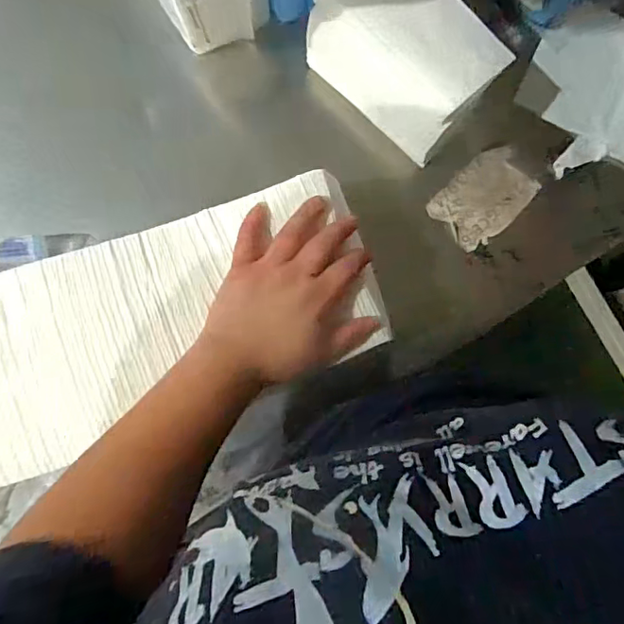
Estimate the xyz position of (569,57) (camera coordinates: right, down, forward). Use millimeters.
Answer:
(276, -272, 517)

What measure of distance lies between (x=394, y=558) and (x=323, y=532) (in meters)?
0.026

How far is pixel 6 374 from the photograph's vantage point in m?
0.437

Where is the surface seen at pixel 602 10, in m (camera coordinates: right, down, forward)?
(0.319, -0.329, 0.518)

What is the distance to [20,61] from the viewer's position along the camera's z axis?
0.684 meters

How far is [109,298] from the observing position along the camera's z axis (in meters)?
0.435

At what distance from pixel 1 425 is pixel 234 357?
7.51 inches

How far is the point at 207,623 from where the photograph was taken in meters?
0.191

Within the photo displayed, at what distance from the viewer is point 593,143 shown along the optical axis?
51.8 cm

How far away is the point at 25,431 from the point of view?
439 mm

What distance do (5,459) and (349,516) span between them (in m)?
0.333

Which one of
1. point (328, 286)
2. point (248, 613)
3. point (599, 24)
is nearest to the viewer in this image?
point (248, 613)

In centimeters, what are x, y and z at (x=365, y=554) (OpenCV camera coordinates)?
(1.9, 7.9, 19.7)

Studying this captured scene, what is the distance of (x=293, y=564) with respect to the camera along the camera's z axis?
7.75 inches

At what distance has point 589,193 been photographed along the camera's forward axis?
52.7 cm

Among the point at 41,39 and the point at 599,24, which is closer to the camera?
the point at 599,24

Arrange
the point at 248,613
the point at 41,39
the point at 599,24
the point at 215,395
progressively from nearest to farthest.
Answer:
the point at 248,613
the point at 215,395
the point at 599,24
the point at 41,39

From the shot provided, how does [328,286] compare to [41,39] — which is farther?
[41,39]

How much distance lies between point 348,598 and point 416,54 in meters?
0.366

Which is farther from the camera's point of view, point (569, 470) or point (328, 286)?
point (328, 286)

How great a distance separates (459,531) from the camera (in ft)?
0.654

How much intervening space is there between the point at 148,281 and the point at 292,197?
131 millimetres

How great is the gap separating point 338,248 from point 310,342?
7.7cm
